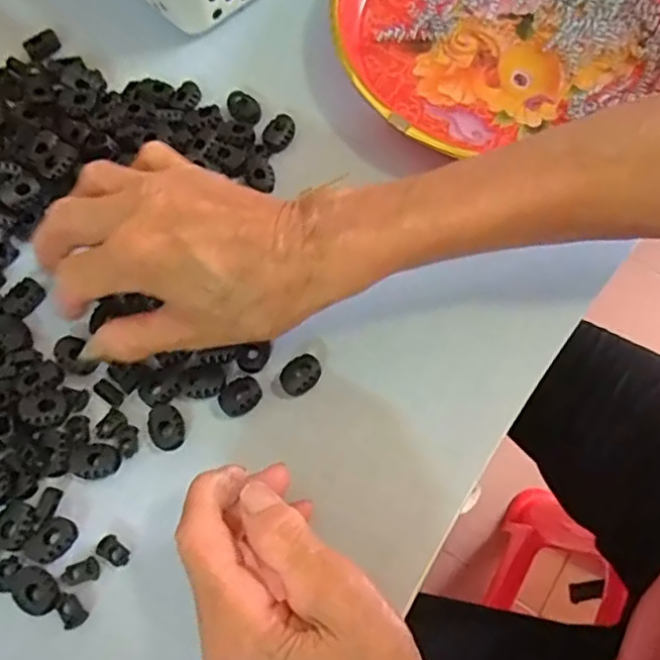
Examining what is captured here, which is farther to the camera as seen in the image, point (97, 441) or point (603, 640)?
point (603, 640)

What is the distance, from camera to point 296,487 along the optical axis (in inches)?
12.06

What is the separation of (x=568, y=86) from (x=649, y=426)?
0.26 m

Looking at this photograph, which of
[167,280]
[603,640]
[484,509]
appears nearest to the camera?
[167,280]

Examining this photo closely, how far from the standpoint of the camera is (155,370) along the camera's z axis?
325mm

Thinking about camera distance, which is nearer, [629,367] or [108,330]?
[108,330]

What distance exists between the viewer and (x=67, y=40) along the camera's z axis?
418mm

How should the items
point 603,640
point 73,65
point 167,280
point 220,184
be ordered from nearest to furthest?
point 167,280, point 220,184, point 73,65, point 603,640

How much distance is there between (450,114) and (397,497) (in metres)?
0.22

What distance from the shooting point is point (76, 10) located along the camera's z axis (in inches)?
16.59

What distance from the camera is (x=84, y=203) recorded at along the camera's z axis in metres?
0.28

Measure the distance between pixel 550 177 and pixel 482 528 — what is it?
0.81 metres

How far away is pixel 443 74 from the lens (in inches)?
15.27

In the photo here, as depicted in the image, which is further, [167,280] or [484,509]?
[484,509]

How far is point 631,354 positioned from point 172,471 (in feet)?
1.23

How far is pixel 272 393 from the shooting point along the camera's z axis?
32.4 centimetres

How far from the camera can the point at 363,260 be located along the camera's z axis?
0.26 metres

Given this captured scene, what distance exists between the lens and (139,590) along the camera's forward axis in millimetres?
289

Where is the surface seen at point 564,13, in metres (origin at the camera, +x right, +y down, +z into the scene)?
(0.146, -0.197, 0.393)

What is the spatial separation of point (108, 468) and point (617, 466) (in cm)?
36.9

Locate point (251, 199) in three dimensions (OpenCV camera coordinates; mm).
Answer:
(-34, -57, 281)

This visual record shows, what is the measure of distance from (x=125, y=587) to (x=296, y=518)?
9.8 cm

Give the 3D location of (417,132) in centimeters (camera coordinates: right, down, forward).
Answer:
(4.7, -10.7, 34.5)
